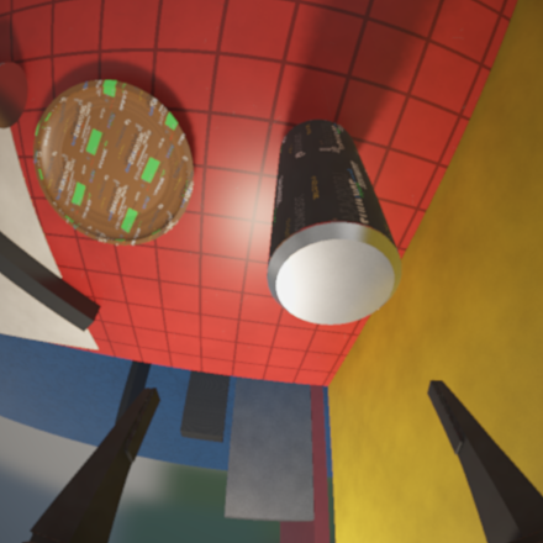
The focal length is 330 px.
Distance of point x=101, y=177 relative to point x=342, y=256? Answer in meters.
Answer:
0.214
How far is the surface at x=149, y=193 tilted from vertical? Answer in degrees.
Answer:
90
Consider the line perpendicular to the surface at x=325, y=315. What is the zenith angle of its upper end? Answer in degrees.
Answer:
0
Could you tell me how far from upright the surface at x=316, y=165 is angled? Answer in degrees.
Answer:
0
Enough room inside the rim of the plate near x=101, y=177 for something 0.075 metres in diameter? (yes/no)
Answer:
yes
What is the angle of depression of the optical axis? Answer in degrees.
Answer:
48
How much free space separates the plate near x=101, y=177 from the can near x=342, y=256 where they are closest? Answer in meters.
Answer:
0.059
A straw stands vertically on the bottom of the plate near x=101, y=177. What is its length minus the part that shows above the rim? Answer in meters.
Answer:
0.010
